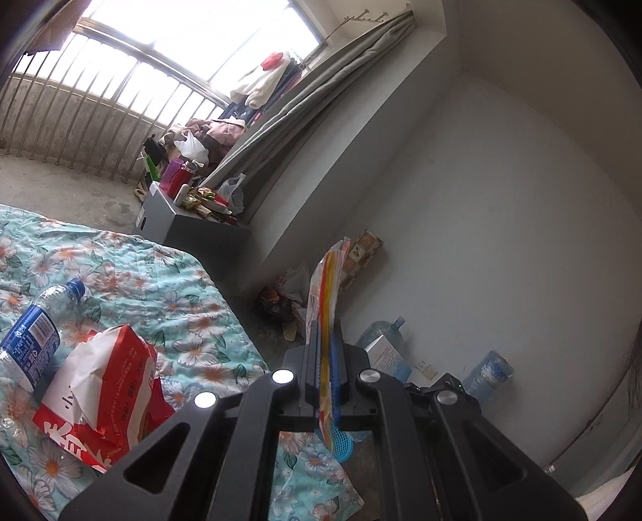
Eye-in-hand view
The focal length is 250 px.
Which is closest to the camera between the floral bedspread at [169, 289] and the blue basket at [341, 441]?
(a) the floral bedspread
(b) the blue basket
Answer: (a)
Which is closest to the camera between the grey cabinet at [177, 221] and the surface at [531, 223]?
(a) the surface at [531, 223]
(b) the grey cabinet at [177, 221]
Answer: (b)
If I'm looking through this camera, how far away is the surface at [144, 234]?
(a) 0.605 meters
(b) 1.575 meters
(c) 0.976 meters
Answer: (c)
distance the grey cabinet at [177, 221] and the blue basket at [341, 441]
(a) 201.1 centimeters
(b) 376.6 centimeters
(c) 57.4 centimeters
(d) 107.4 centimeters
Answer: (d)
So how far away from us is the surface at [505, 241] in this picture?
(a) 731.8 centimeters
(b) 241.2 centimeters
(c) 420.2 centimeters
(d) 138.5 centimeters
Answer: (d)
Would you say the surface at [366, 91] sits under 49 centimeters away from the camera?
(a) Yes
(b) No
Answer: (b)
